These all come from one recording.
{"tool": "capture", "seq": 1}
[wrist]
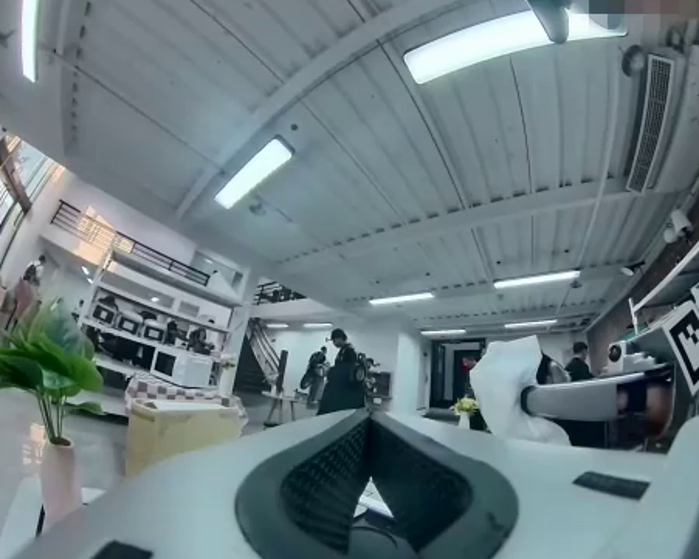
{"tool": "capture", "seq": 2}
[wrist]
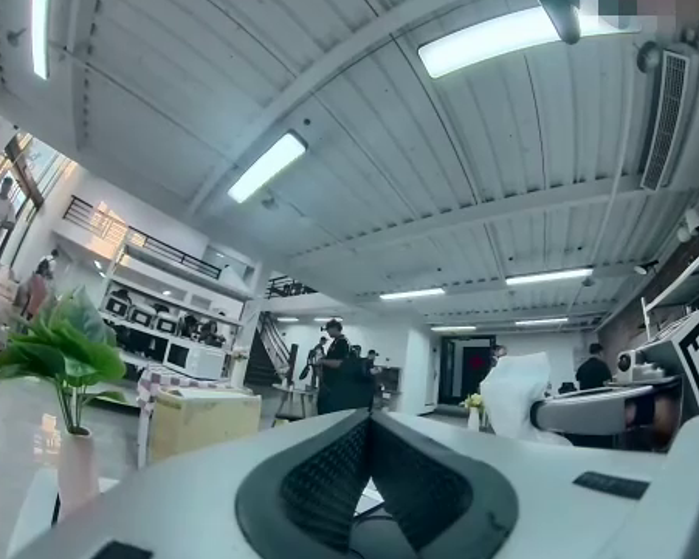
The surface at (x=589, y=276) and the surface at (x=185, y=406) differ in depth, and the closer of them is the surface at (x=185, y=406).
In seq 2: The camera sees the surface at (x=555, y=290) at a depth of 3.4 m.
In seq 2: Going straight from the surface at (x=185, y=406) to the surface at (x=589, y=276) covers 4.2 m.
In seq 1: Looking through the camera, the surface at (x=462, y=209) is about 2.3 m away.
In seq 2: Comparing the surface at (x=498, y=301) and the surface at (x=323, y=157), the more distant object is the surface at (x=498, y=301).
